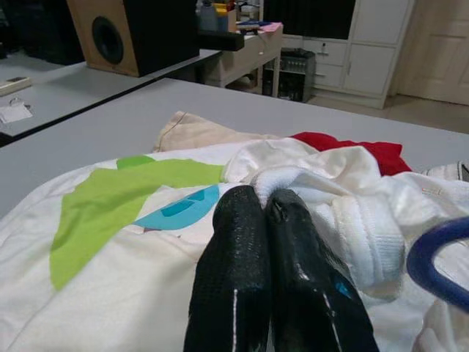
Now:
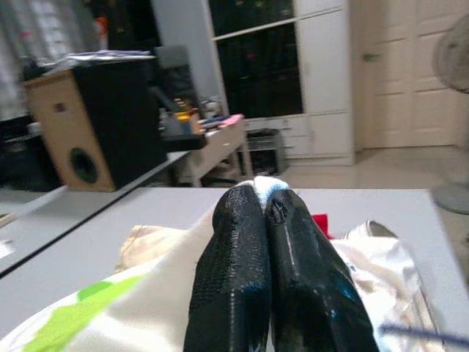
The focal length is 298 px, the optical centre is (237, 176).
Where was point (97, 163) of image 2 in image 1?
[125, 41]
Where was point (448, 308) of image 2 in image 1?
out of view
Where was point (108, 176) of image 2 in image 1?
[132, 59]
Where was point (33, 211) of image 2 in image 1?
[51, 81]
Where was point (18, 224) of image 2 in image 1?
[35, 90]
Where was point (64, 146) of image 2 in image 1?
[89, 12]
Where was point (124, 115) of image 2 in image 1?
out of view
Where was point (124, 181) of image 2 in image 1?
[150, 69]
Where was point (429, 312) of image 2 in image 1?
out of view
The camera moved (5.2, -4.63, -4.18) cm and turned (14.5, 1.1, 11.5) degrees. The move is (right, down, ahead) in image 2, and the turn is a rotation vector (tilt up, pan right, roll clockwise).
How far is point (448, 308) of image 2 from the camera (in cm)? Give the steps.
In image 1: out of view, so can't triangulate
Estimated depth ≈ 32.5 cm
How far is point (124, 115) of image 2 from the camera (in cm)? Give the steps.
In image 1: out of view, so can't triangulate
Estimated depth ≈ 87.6 cm
